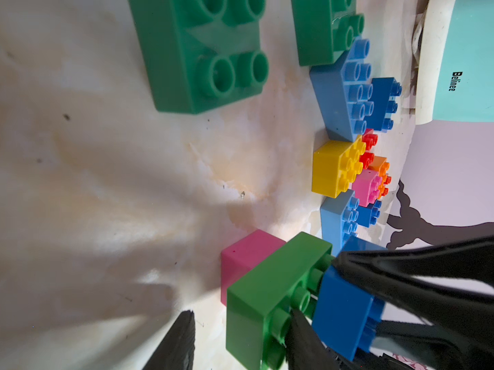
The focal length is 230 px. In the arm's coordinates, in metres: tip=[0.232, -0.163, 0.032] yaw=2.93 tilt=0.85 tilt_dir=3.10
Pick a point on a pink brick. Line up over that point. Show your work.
Pink brick: at (244, 253)
Going straight down, the gripper lands at: (237, 324)
Offset right in the picture ≈ 0.020 m
Offset up in the picture ≈ 0.018 m
Picture right, in the arm's axes = (cos(yaw), sin(yaw)) = (cos(2.93), sin(2.93)) = (-0.978, 0.210)
Picture up, in the arm's axes = (-sin(yaw), cos(yaw)) = (-0.210, -0.978)
Move = offset right * picture right + offset up * picture up = 0.020 * (-0.978, 0.210) + 0.018 * (-0.210, -0.978) = (-0.023, -0.013) m
Goal = tip + move = (0.232, -0.163) + (-0.023, -0.013) = (0.209, -0.176) m
Length of the move = sqrt((-0.023)^2 + (-0.013)^2) = 0.026 m
Lined up already (within 0.02 m)? 0.026 >= 0.02, so no
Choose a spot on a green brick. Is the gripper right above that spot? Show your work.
Green brick: at (264, 278)
Going straight down, the gripper lands at: (237, 324)
Offset right in the picture ≈ 0.011 m
Offset up in the picture ≈ 0.018 m
Picture right, in the arm's axes = (cos(yaw), sin(yaw)) = (cos(2.93), sin(2.93)) = (-0.978, 0.210)
Picture up, in the arm's axes = (-sin(yaw), cos(yaw)) = (-0.210, -0.978)
Move = offset right * picture right + offset up * picture up = 0.011 * (-0.978, 0.210) + 0.018 * (-0.210, -0.978) = (-0.015, -0.015) m
Goal = tip + move = (0.232, -0.163) + (-0.015, -0.015) = (0.217, -0.178) m
Length of the move = sqrt((-0.015)^2 + (-0.015)^2) = 0.021 m
Lined up (within 0.02 m)? 0.021 >= 0.02, so no
